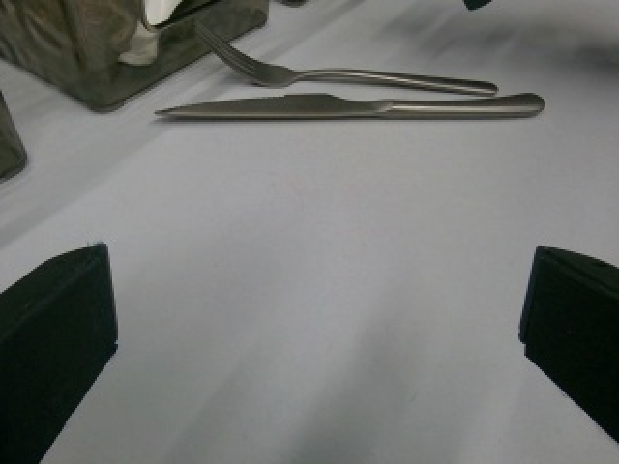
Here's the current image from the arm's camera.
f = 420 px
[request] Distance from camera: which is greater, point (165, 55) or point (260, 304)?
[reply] point (165, 55)
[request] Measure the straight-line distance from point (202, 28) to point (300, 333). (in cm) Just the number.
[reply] 18.1
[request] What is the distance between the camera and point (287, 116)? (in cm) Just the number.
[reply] 22.5
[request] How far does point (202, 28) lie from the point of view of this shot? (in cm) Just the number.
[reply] 23.2
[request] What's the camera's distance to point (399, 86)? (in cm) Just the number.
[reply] 26.3
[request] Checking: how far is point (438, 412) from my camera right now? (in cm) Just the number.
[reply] 14.0
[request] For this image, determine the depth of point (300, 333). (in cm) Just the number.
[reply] 15.0
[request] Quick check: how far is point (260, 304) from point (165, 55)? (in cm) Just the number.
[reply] 15.2
